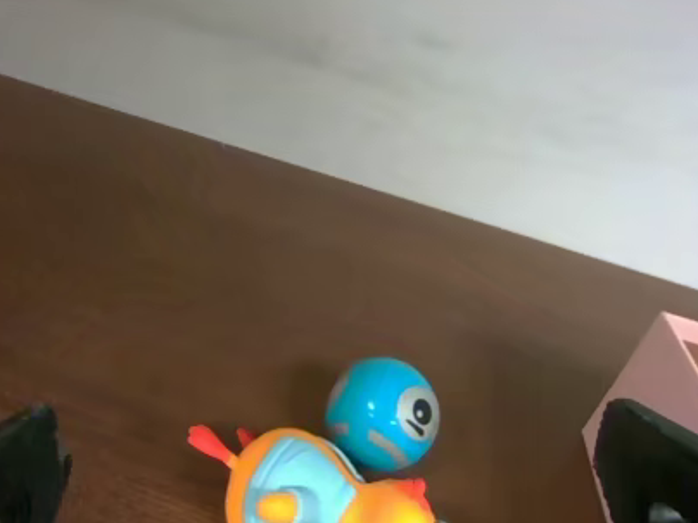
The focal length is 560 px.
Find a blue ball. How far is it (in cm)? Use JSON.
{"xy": [382, 404], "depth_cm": 27.2}
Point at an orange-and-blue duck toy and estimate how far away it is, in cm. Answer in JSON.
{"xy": [303, 501], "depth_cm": 22.0}
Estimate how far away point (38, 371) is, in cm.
30.4
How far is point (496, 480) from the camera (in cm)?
31.4
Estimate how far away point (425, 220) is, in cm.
59.1
